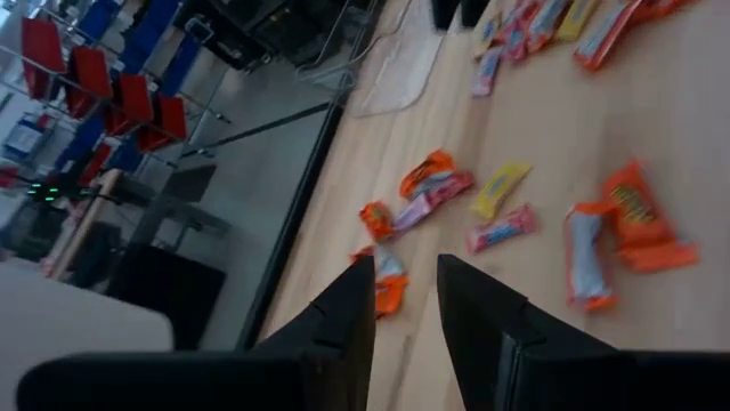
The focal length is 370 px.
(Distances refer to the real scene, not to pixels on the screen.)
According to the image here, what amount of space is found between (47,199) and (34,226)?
2.745 ft

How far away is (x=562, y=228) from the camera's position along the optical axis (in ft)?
0.953

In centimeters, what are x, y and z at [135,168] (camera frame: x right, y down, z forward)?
(-248.9, -43.3, 392.7)

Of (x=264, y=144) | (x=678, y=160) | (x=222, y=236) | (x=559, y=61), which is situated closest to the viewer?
(x=678, y=160)

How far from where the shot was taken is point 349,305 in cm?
7.4

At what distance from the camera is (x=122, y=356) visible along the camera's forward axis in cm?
3.6

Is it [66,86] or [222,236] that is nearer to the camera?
[222,236]

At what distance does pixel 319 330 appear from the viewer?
0.064 m

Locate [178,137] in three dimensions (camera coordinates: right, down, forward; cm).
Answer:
(-181.1, -68.3, 352.1)

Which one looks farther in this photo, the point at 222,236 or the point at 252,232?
the point at 222,236

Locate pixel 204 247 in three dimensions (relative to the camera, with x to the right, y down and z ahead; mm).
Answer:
(-1271, 299, 2876)

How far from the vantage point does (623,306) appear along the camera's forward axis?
0.793 feet

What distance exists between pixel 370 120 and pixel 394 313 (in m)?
0.297

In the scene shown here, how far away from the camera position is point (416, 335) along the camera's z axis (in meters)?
0.337

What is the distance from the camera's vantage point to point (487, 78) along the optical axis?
1.351 ft

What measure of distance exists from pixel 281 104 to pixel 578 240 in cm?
313.9

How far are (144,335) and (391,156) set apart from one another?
32.5 centimetres

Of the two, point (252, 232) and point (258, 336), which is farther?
point (252, 232)

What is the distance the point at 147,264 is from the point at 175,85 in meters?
2.480

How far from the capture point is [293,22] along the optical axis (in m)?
2.701

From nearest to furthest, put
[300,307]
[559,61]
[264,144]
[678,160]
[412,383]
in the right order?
[678,160] < [412,383] < [559,61] < [300,307] < [264,144]

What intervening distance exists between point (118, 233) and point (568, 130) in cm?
306.7

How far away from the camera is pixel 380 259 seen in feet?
1.257
